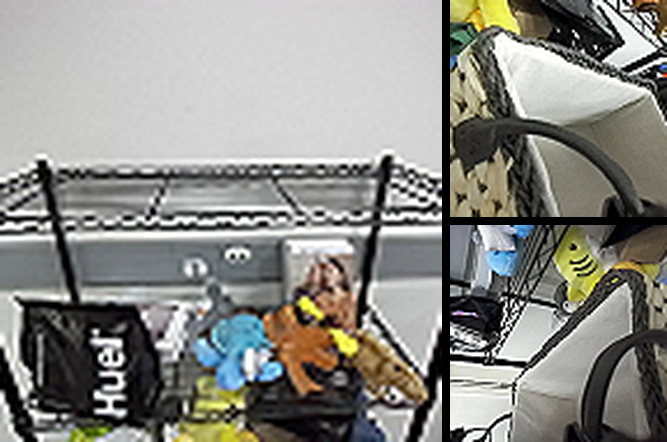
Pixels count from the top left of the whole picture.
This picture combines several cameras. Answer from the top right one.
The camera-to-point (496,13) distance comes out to thirty-eight centimetres.
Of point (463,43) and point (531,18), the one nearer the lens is point (463,43).
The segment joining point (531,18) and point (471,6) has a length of fifteen centimetres.
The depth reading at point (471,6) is forty centimetres.
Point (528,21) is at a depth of fifty-two centimetres.
